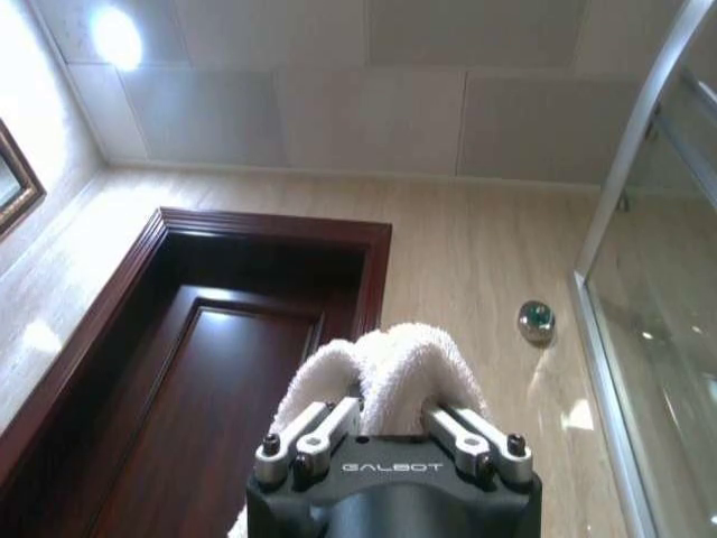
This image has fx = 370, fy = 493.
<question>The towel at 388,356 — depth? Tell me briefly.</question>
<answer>Somewhere near 0.181 m.</answer>
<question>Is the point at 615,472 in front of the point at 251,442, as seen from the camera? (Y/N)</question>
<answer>Y</answer>
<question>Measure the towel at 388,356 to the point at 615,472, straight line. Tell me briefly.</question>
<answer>Roughly 0.771 m in a straight line.</answer>
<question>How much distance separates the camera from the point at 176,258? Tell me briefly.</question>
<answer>1.250 m.</answer>
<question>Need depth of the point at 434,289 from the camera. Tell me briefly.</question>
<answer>Looks like 1.020 m.</answer>
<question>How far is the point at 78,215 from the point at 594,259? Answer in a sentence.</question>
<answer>They're about 1.682 m apart.</answer>
